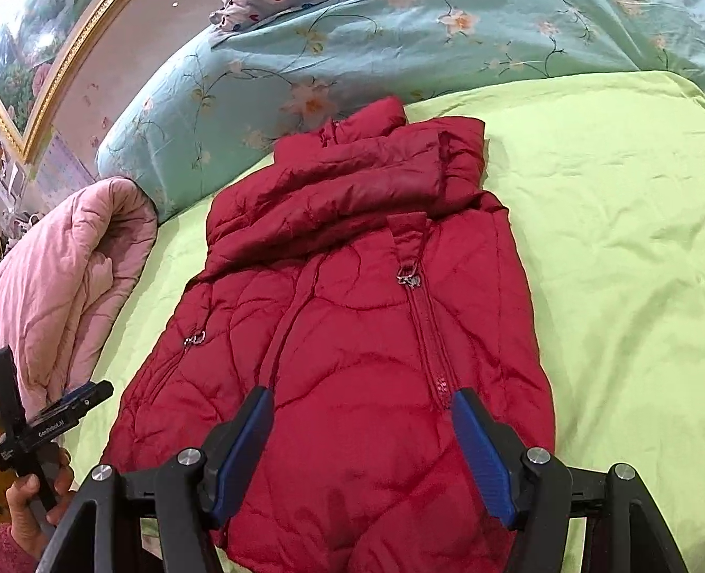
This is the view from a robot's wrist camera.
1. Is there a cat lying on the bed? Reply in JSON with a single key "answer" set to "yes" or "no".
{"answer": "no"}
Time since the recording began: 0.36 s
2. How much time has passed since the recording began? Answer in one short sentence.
0.36 s has passed since the recording began.
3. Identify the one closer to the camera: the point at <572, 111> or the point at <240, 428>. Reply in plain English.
The point at <240, 428> is nearer.
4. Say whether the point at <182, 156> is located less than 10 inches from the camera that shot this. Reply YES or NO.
NO.
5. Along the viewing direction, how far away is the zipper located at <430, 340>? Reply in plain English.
Roughly 8.6 inches from the viewpoint.
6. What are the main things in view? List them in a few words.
Red quilted jacket, green sheet, floral bedding, pink quilted item, gold-framed picture, grippers, hand
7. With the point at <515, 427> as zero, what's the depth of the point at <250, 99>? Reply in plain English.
It's 16.6 inches farther away.
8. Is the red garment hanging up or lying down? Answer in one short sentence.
The red garment is lying down on the bed.
